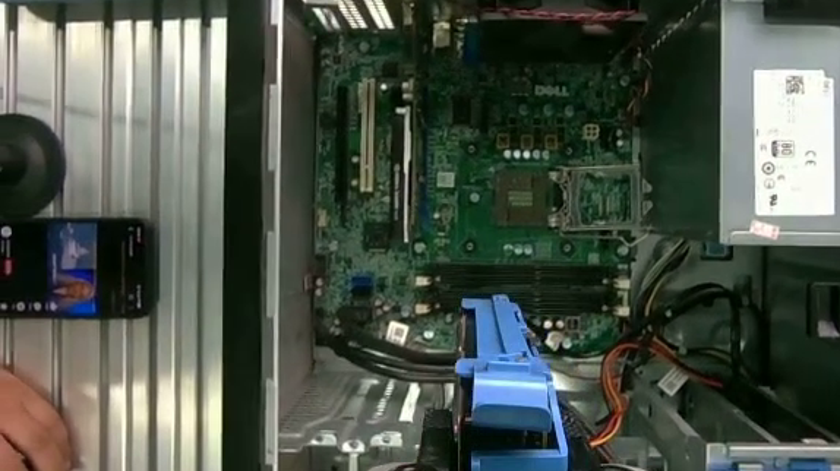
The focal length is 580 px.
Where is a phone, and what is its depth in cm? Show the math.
Position in the image: (73, 269)
Edges: (78, 220), (78, 318)
Size in the image = 318 − 220 = 98 px
Actual size ≈ 7.8 cm
Depth = focal length × actual size / size in the image = 580 × 7.8 / 98 = 46.2 cm
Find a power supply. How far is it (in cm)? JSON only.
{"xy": [796, 141], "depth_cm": 30.6}
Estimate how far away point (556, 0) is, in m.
0.304
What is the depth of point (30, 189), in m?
0.458
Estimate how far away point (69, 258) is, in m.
0.453
